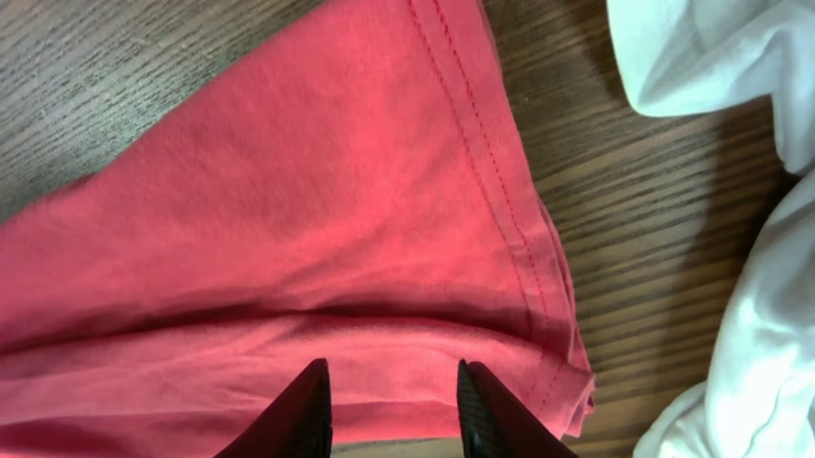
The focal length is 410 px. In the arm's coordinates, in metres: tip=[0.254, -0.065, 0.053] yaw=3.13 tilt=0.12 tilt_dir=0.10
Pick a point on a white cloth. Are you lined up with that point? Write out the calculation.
White cloth: pixel (713, 76)
Going straight down, the gripper lands at: (423, 257)
Error right in the picture ≈ 0.074 m
Error up in the picture ≈ 0.063 m
Picture right, in the arm's axes = (cos(yaw), sin(yaw)) = (cos(3.13), sin(3.13)) = (-1.000, 0.012)
Picture up, in the arm's axes = (-sin(yaw), cos(yaw)) = (-0.012, -1.000)
Move = error right × picture right + error up × picture up = 0.074 × (-1.000, 0.012) + 0.063 × (-0.012, -1.000) = (-0.075, -0.062) m
New position = tip + move = (0.254, -0.065) + (-0.075, -0.062) = (0.179, -0.127) m
Length of the move = √((-0.075)² + (-0.062)²) = 0.097 m
Lined up (within 0.02 m)? 0.097 ≥ 0.02, so no
